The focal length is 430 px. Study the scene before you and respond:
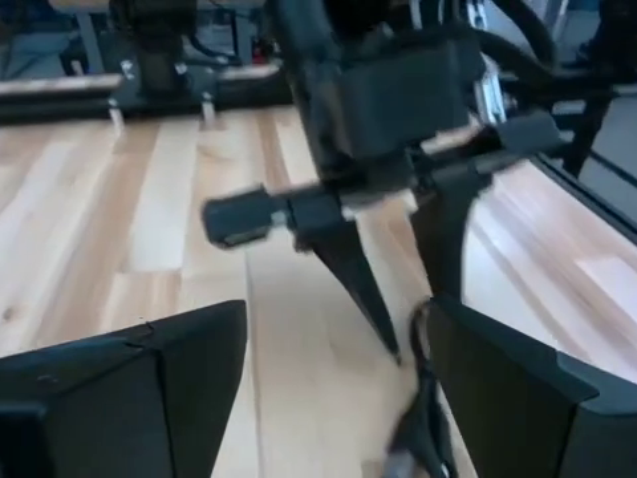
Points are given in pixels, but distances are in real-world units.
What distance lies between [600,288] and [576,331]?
0.158 ft

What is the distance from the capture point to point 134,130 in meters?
0.479

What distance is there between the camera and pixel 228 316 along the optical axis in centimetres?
9.2

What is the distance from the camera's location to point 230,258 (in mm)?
298

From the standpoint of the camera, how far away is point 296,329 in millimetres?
247

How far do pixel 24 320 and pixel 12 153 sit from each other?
0.269 metres

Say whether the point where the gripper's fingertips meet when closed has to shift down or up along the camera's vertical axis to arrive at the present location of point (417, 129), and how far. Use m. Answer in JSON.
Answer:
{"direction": "up", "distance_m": 0.062}

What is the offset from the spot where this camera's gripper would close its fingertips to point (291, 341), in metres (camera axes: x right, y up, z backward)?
(-0.020, -0.037, -0.130)

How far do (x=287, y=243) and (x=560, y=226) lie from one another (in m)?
0.209

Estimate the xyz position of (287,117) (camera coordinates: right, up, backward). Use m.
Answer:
(-0.038, 0.143, -0.509)

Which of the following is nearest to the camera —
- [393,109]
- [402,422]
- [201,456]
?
[201,456]

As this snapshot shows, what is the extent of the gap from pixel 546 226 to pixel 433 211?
0.522ft

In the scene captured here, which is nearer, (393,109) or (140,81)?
(393,109)

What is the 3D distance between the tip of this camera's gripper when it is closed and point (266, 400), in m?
0.121

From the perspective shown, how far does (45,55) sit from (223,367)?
14.993ft

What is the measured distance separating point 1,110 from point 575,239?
2.002ft

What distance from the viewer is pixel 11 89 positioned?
0.572 metres

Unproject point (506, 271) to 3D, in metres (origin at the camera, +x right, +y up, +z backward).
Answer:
(0.124, -0.022, -0.292)

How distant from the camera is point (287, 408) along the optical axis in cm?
20.7

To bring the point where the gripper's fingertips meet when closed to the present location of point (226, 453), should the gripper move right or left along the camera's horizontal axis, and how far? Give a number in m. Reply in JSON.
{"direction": "left", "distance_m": 0.046}

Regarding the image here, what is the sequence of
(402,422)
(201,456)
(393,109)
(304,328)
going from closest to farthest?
(201,456) → (393,109) → (402,422) → (304,328)

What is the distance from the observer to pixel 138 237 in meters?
0.317

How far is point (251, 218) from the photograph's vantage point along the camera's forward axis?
0.199 metres

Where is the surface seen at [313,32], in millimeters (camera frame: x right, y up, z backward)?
(-3, 98, -205)

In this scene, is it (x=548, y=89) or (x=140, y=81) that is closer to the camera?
(x=140, y=81)

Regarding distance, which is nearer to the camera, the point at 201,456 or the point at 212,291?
the point at 201,456

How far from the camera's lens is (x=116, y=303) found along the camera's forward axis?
0.261 meters
